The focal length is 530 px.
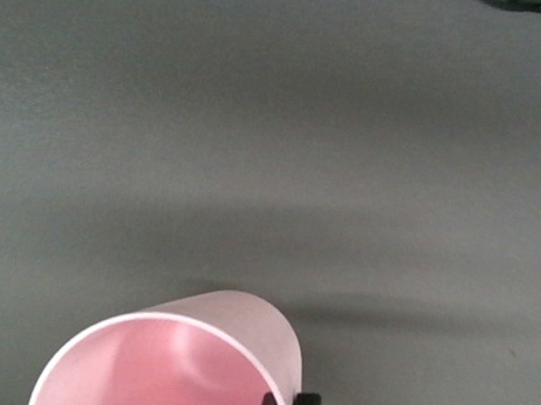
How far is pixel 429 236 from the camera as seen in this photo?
0.251 meters

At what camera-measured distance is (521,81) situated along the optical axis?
0.791 feet

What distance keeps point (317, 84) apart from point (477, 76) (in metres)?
0.074

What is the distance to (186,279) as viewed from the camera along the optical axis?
0.267 m

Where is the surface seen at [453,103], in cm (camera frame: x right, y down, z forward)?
(8.6, -4.6, 24.6)

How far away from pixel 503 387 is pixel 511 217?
0.087m

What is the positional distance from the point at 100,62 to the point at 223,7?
0.064 metres

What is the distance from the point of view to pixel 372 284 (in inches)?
10.09

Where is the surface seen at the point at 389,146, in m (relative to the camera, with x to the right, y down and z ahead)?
(0.056, -0.026, 0.251)

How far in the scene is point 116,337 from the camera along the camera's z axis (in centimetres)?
17.3

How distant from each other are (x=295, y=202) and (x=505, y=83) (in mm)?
113

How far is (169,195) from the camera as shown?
0.868 feet

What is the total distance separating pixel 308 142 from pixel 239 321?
0.376 feet

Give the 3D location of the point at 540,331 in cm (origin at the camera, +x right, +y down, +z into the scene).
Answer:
(13.3, 6.4, 24.8)

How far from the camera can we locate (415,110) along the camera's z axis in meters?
0.248

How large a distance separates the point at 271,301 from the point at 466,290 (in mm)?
96

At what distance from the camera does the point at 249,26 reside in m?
0.254

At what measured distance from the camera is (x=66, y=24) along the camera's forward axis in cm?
26.4
